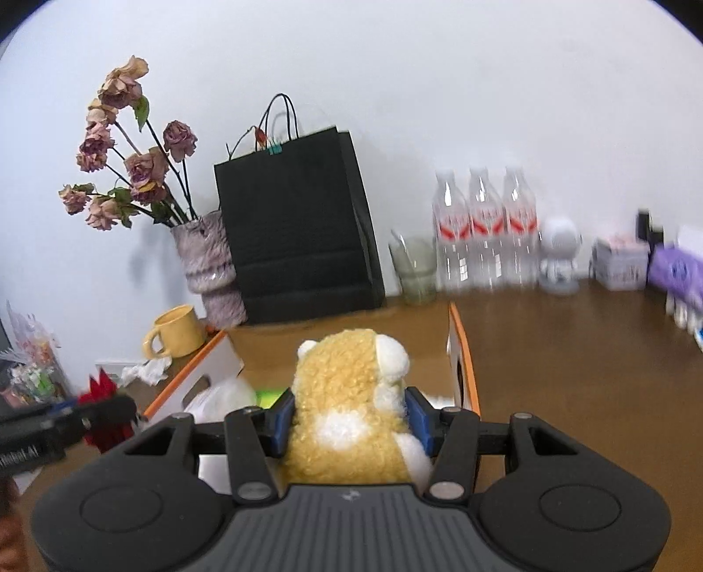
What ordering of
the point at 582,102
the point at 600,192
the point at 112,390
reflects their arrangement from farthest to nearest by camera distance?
1. the point at 600,192
2. the point at 582,102
3. the point at 112,390

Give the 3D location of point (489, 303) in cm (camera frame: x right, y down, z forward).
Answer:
(23.6, -2.3, 53.3)

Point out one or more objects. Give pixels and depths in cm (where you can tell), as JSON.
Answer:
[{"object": "glass", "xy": [415, 271]}, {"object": "white figurine", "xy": [560, 255], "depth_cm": 49.4}]

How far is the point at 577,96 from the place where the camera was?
15.74 inches

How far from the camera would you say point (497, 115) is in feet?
1.531

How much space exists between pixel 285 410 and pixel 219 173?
553mm

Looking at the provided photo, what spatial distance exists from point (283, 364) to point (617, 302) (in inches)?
22.48

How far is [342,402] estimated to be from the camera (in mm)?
113

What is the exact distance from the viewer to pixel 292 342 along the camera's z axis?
45.4 cm

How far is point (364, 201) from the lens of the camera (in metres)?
0.559

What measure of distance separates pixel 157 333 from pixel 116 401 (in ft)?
1.600

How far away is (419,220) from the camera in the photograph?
1.945ft

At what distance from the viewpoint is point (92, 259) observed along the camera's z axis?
830 mm

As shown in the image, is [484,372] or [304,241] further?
[304,241]

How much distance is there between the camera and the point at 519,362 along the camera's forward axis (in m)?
0.370

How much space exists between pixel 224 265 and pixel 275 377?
28.3 centimetres

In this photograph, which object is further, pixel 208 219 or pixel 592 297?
pixel 208 219

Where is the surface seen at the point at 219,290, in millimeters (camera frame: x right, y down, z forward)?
(-273, -54, 628)
